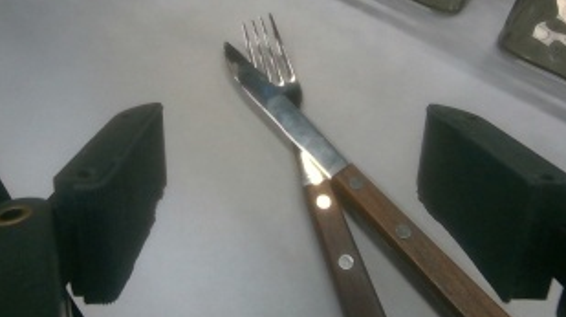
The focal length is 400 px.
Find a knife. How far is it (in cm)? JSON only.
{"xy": [462, 297], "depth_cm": 14.6}
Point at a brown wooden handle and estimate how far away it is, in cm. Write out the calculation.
Location: (435, 268)
Edges: (407, 263), (429, 241)
Apparent span = sqrt((429 - 407)^2 + (263 - 241)^2) = 31 px
Real span ≈ 1.3 cm
Distance from the camera = focal length * real span / apparent span = 400 * 1.3 / 31 = 16.8 cm
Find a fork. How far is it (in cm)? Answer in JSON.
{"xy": [358, 297], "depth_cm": 15.3}
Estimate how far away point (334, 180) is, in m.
0.181
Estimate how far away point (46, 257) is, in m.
0.055
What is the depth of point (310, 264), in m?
0.171
